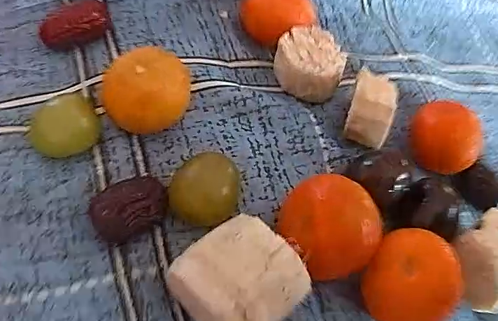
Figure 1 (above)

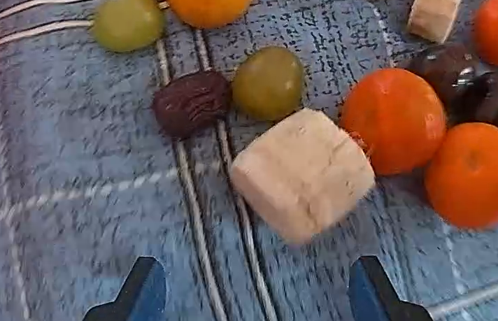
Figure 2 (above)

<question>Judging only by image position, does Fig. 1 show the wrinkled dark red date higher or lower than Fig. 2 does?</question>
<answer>lower</answer>
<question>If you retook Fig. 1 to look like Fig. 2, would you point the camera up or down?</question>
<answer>down</answer>
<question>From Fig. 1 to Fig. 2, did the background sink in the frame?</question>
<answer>no</answer>
